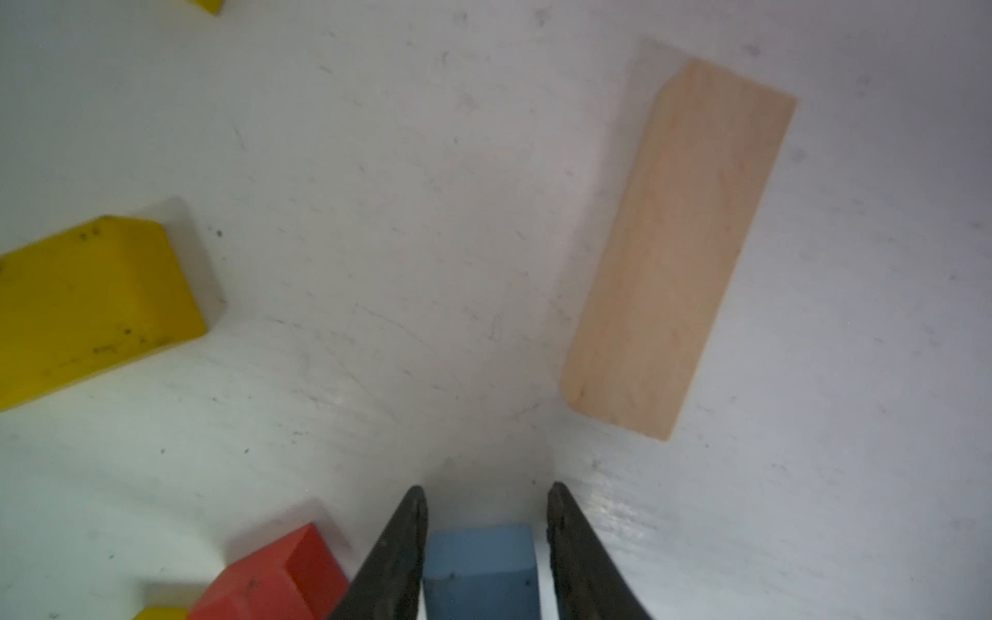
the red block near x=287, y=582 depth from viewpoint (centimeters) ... 8.4
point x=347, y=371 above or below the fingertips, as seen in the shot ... above
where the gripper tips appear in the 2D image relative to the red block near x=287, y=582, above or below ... above
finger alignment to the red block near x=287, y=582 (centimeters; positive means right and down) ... (-4.9, 0.6)
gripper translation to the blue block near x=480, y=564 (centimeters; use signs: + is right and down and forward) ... (-0.2, 0.1, -1.5)
